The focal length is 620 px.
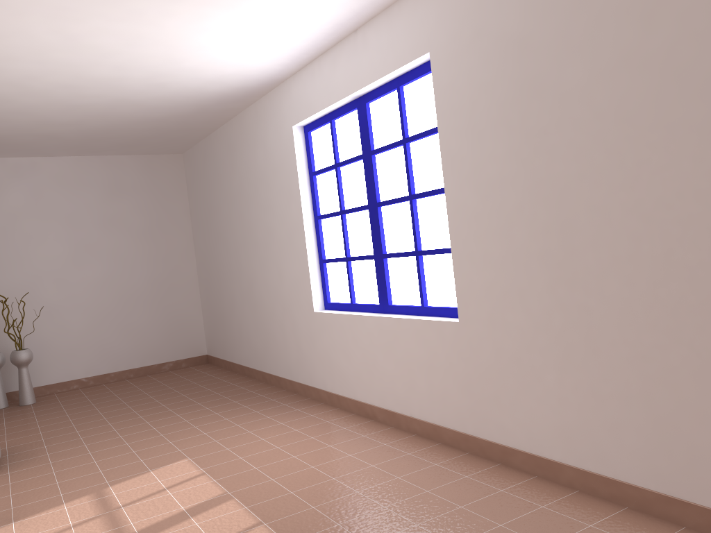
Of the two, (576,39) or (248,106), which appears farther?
(248,106)

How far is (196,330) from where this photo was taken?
7.29 metres

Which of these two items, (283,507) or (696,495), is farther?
(283,507)

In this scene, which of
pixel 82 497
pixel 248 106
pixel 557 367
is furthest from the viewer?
pixel 248 106

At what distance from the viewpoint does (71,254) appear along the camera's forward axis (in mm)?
6635

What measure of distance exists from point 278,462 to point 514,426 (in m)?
1.36

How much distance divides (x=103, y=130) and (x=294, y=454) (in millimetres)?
3696

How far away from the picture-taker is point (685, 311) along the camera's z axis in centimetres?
219

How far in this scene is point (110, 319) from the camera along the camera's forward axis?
681 centimetres

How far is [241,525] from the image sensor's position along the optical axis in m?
2.73

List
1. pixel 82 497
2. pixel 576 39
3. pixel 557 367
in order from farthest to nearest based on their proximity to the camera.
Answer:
pixel 82 497, pixel 557 367, pixel 576 39

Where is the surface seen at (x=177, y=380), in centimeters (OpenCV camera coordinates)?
(-185, 119, 641)

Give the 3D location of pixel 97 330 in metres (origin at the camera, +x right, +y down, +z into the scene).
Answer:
(-2.82, 0.70, 6.74)

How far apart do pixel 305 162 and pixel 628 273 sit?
291cm

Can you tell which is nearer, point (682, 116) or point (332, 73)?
point (682, 116)

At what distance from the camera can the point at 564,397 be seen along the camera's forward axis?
2715mm

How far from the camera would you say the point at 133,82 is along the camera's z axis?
433 centimetres

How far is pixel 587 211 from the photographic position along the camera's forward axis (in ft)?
8.21

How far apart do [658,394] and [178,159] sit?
6.15m

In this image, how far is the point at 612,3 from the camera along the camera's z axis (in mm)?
2302

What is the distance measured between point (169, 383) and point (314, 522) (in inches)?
159

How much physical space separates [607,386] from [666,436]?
29cm

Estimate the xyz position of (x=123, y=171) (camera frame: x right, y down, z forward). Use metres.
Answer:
(-2.61, -1.07, 6.93)
